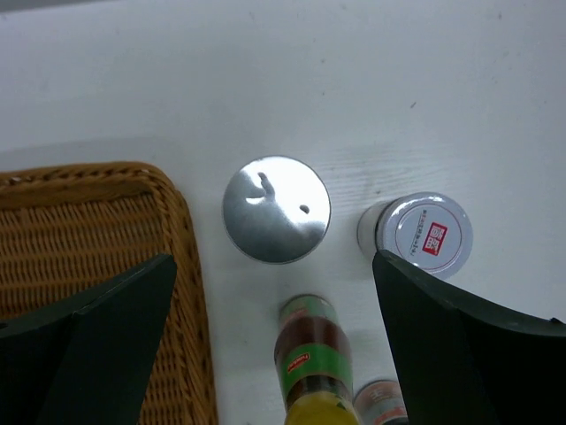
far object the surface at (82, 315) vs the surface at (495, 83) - The surface at (495, 83)
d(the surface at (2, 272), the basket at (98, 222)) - 10 centimeters
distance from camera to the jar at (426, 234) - 23 centimeters
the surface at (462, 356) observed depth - 7 centimeters
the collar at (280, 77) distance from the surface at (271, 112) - Not visible
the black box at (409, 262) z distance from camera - Not in view
